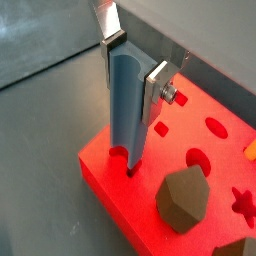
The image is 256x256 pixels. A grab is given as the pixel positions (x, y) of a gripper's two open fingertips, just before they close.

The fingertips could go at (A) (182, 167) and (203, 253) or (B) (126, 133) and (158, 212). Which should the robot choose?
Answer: A

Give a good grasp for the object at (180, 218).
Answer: [[157, 174], [200, 239]]

